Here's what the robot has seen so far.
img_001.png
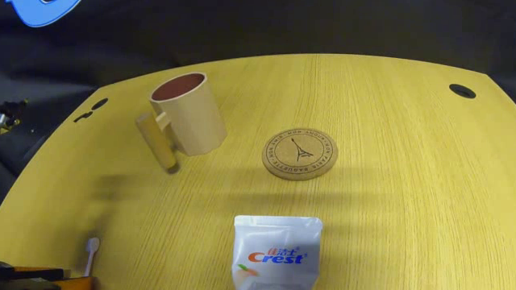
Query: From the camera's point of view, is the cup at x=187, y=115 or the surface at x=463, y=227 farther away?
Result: the cup at x=187, y=115
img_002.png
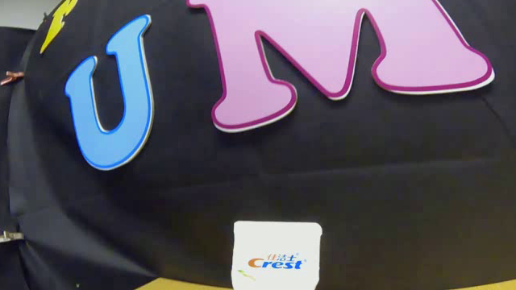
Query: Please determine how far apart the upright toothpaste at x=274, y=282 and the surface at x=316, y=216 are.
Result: 224 millimeters
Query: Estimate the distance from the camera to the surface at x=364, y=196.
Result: 290 millimeters
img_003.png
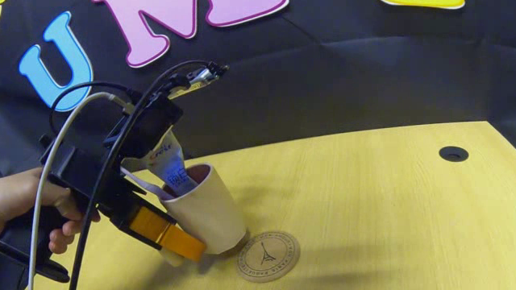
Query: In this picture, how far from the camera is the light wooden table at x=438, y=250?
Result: 211 millimeters
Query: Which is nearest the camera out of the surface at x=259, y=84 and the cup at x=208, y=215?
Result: the cup at x=208, y=215
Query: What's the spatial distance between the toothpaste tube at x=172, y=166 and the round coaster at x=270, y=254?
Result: 173 millimeters
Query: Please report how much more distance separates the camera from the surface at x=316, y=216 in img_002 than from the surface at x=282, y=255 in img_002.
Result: 203 millimeters
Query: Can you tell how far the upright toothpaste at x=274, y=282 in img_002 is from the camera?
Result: 107 millimeters
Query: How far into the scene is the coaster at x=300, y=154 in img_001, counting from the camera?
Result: 315 millimeters
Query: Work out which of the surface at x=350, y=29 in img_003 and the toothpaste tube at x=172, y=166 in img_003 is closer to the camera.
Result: the toothpaste tube at x=172, y=166 in img_003
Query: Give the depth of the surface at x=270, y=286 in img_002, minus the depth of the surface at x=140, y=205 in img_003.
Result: -128 millimeters
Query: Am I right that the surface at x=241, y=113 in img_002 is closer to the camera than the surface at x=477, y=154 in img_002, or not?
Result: nope
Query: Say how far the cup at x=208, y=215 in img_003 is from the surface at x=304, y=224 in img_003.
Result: 133 millimeters
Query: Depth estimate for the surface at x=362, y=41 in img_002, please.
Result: 271 millimeters
